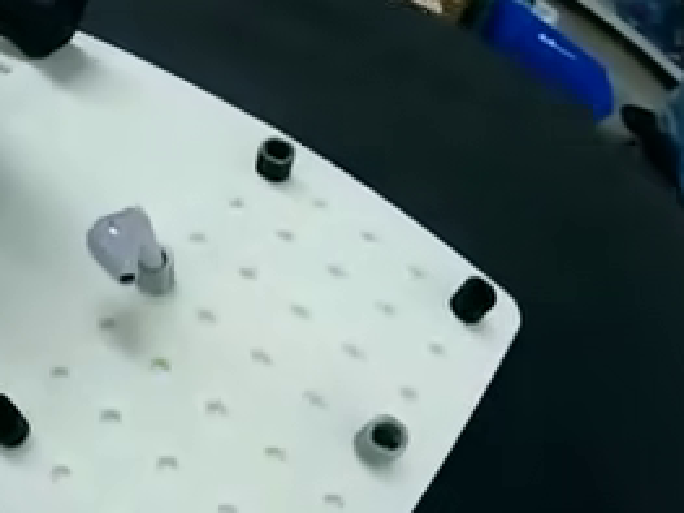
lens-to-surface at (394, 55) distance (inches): 11
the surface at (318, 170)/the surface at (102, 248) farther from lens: surface at (318, 170)
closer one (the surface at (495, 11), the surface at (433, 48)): surface at (433, 48)
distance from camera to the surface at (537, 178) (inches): 10
